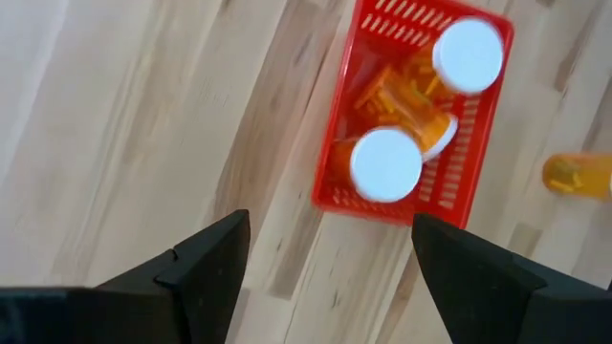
If the orange bottle located at (577, 173) and the white cap located at (385, 157) swapped places, which way would the orange bottle located at (577, 173) have to move across the image, left or right?
Answer: left
If you removed whichever of the orange bottle located at (577, 173) or the white cap located at (385, 157) is further right in the image, which would remain?
Answer: the white cap
